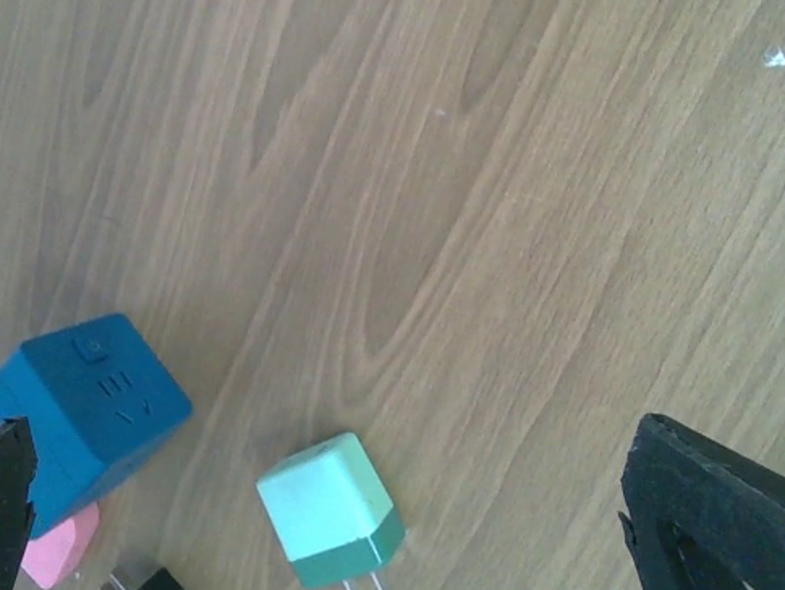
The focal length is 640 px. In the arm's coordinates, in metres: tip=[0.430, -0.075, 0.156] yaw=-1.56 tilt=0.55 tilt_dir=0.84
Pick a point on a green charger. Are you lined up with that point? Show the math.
Green charger: at (332, 513)
Where the gripper would land: (495, 295)
Offset right in the picture ≈ -0.053 m
Offset up in the picture ≈ -0.078 m
Picture right, in the arm's axes = (cos(yaw), sin(yaw)) = (cos(-1.56), sin(-1.56)) = (0.011, -1.000)
Picture up, in the arm's axes = (-sin(yaw), cos(yaw)) = (1.000, 0.011)
Move = offset right · picture right + offset up · picture up = -0.053 · (0.011, -1.000) + (-0.078) · (1.000, 0.011) = (-0.079, 0.052) m
Goal = tip + move = (0.430, -0.075) + (-0.079, 0.052) = (0.351, -0.023) m
Distance to move = √((-0.079)² + 0.052²) = 0.095 m
Lined up (within 0.02 m)? 0.095 ≥ 0.02, so no
